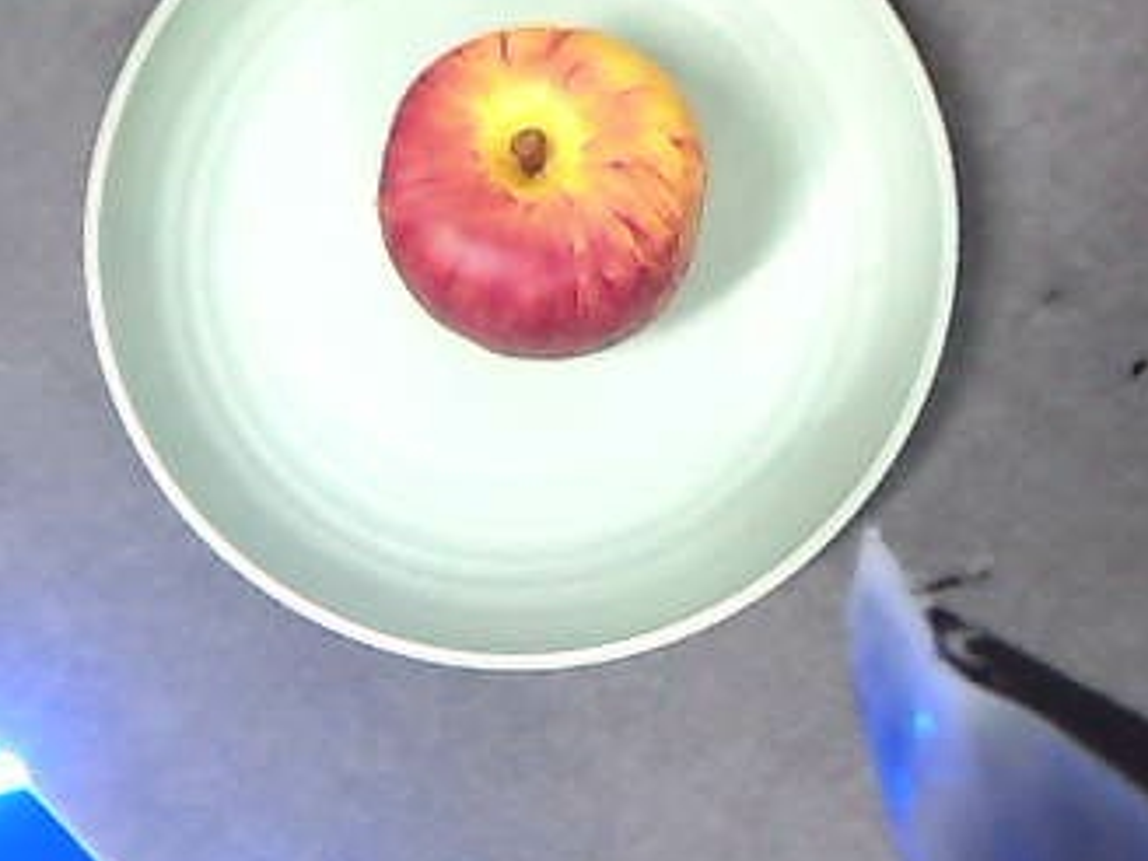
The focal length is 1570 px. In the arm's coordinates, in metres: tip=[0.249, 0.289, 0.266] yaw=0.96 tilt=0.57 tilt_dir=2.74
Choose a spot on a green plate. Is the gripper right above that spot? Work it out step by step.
Green plate: pixel (449, 502)
Where the gripper would land: (471, 609)
Gap right in the picture ~ -0.006 m
Gap up in the picture ~ 0.025 m
Picture right, in the arm's axes = (cos(yaw), sin(yaw)) = (cos(0.96), sin(0.96)) = (0.574, 0.819)
Picture up, in the arm's axes = (-sin(yaw), cos(yaw)) = (-0.819, 0.574)
Move = gap right * picture right + gap up * picture up = -0.006 * (0.574, 0.819) + 0.025 * (-0.819, 0.574) = (-0.024, 0.009) m
Goal = tip + move = (0.249, 0.289) + (-0.024, 0.009) = (0.225, 0.298) m
Distance to move = sqrt((-0.024)**2 + 0.009**2) = 0.026 m
Lined up (within 0.02 m)? 0.026 >= 0.02, so no
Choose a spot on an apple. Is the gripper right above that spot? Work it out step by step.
Apple: pixel (544, 152)
Where the gripper would land: (471, 609)
Gap right in the picture ~ 0.017 m
Gap up in the picture ~ 0.092 m
Picture right, in the arm's axes = (cos(yaw), sin(yaw)) = (cos(0.96), sin(0.96)) = (0.574, 0.819)
Picture up, in the arm's axes = (-sin(yaw), cos(yaw)) = (-0.819, 0.574)
Move = gap right * picture right + gap up * picture up = 0.017 * (0.574, 0.819) + 0.092 * (-0.819, 0.574) = (-0.066, 0.067) m
Goal = tip + move = (0.249, 0.289) + (-0.066, 0.067) = (0.183, 0.356) m
Distance to move = sqrt((-0.066)**2 + 0.067**2) = 0.094 m
Lined up (within 0.02 m)? 0.094 >= 0.02, so no
